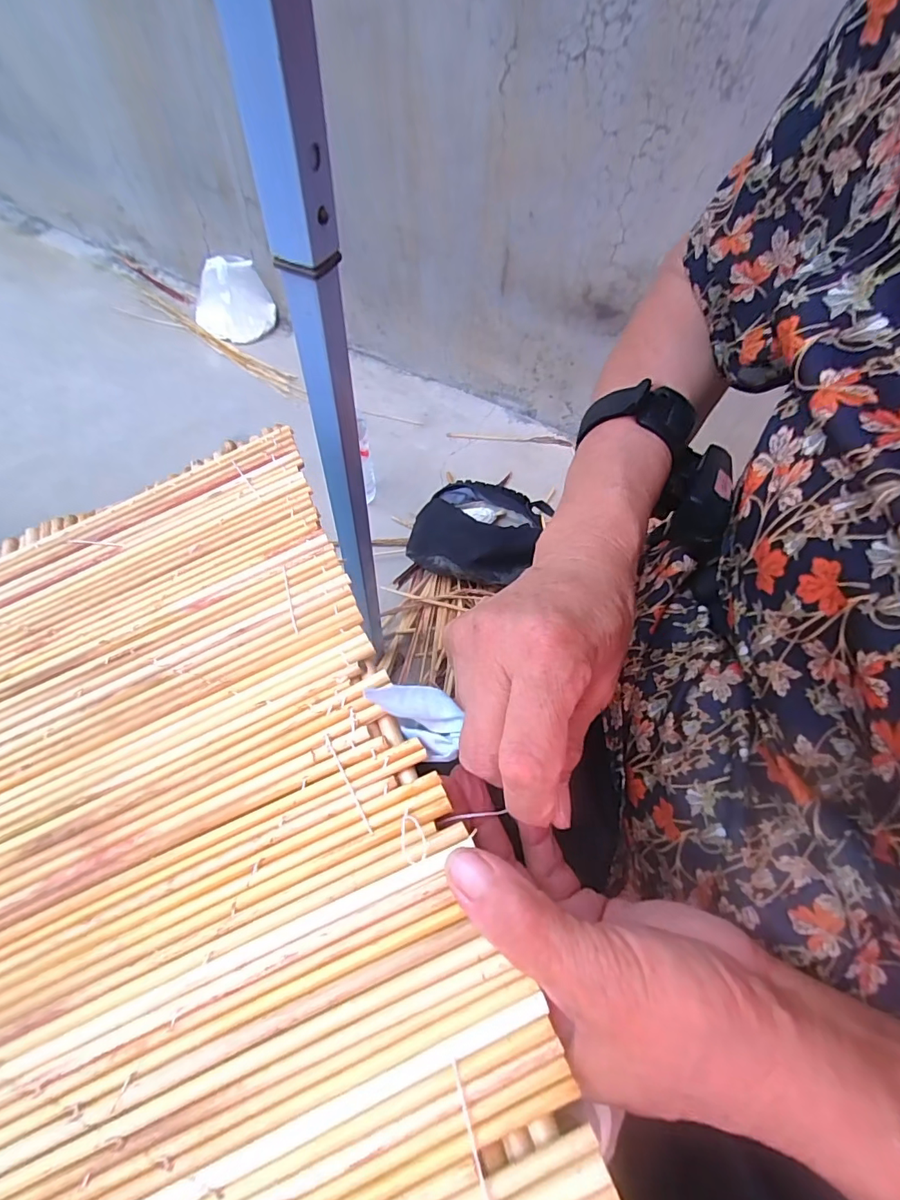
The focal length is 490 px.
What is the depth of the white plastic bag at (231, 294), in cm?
118.6
